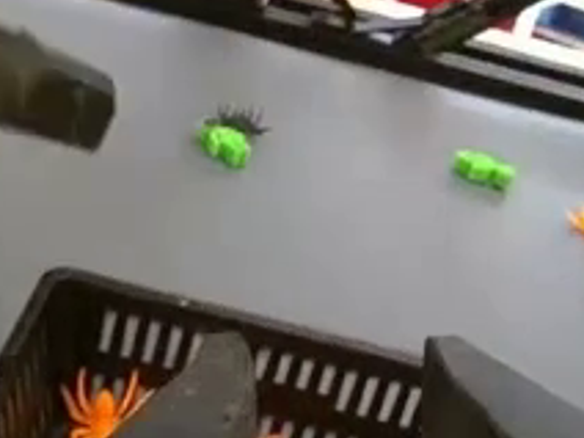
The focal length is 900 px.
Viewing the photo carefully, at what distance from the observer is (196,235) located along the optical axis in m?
0.403

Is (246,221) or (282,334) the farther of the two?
(246,221)

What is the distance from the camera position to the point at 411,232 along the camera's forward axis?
17.95 inches

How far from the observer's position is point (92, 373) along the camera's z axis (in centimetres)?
27.5

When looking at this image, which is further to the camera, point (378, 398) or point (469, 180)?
point (469, 180)

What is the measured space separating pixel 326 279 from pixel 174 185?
9.0 centimetres

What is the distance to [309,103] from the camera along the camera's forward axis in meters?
0.554

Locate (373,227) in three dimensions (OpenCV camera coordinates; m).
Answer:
(0.040, 0.004, 0.451)

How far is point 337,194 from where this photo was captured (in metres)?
0.469

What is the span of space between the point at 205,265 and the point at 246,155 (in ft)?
0.327

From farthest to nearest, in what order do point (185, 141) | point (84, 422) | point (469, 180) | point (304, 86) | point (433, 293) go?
point (304, 86) → point (469, 180) → point (185, 141) → point (433, 293) → point (84, 422)

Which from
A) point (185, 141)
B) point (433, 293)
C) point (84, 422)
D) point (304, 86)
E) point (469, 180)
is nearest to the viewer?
point (84, 422)

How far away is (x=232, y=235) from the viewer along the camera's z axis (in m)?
0.411

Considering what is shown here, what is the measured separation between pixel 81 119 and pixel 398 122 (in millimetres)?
385

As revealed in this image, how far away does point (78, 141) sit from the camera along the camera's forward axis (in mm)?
199

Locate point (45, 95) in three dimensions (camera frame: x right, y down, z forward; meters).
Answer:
(-0.054, -0.027, 0.193)

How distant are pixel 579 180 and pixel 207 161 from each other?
24.1 cm

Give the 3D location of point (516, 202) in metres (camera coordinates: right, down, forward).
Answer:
(0.125, -0.009, 0.513)

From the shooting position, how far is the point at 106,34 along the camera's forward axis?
56.5 centimetres

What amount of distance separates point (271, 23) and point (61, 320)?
0.399 metres

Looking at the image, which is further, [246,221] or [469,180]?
[469,180]

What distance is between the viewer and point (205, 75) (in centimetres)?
55.0

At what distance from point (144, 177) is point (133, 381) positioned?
17.3cm
